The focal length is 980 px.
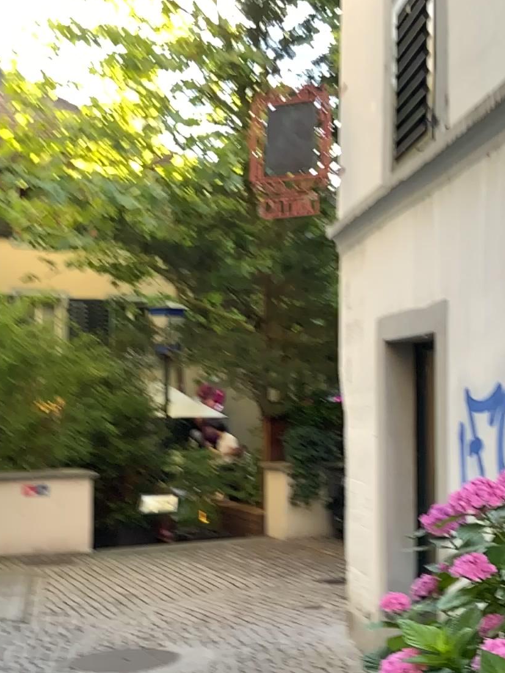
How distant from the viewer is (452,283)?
4.71 meters

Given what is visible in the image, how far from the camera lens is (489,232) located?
4.17m

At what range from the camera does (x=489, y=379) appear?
414 centimetres

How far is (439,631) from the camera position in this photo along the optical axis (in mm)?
1898
